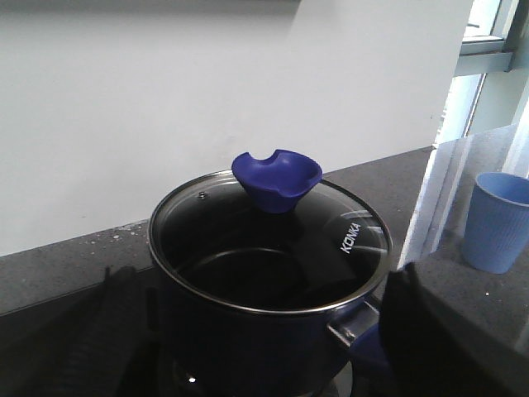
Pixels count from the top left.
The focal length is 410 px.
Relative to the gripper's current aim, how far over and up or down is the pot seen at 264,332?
right: 2 mm, then down: 90 mm
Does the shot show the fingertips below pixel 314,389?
no
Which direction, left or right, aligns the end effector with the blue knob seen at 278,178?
right
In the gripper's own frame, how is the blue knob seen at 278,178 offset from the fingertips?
right: 12 mm, then down: 23 mm, then forward: 164 mm
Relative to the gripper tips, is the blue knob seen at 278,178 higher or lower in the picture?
higher
